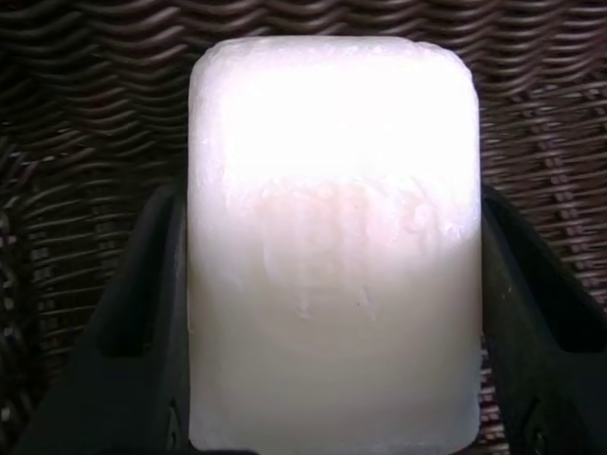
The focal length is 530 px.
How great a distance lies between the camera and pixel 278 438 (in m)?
0.110

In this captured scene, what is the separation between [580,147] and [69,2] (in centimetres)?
15.9

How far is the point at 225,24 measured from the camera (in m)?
0.125

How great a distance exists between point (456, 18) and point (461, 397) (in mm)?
92

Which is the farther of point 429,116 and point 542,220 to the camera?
point 542,220

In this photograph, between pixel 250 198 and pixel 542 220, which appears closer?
pixel 250 198

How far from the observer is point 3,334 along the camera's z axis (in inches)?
6.18

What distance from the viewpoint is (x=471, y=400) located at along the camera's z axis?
0.372 feet

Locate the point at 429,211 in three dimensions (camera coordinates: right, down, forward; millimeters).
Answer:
(26, -3, 112)

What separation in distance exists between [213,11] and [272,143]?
3.7 centimetres

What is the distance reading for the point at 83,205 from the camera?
0.170 m

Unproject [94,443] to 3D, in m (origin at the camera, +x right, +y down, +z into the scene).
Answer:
(-0.028, 0.029, 0.070)

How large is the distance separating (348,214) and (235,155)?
26 mm

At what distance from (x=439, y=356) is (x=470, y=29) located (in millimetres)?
87

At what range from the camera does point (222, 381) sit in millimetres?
110

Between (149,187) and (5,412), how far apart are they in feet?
0.258

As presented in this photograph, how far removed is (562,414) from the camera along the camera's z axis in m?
0.080

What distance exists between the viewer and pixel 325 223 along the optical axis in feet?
0.362

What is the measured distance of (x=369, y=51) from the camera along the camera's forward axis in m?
0.114

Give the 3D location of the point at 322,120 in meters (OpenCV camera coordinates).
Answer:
(0.004, -0.022, 0.111)

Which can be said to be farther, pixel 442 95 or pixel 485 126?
pixel 485 126
